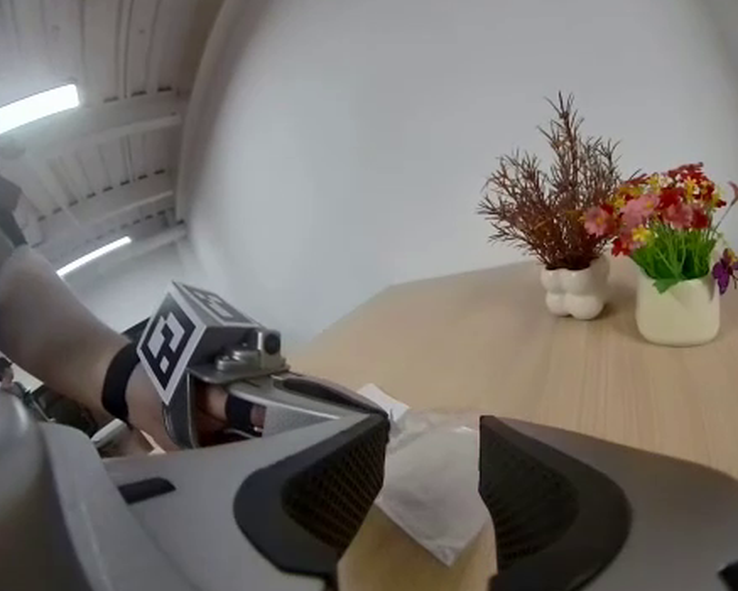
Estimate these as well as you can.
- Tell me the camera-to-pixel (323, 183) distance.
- 115 centimeters
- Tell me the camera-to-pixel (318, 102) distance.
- 96 centimeters
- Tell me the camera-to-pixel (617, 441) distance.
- 13 centimeters
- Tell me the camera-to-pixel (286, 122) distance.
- 116 centimeters
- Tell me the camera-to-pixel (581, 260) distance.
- 27 centimeters
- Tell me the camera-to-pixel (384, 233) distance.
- 102 centimeters
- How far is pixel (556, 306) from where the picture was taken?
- 32 centimeters
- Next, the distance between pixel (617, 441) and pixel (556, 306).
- 24 centimeters
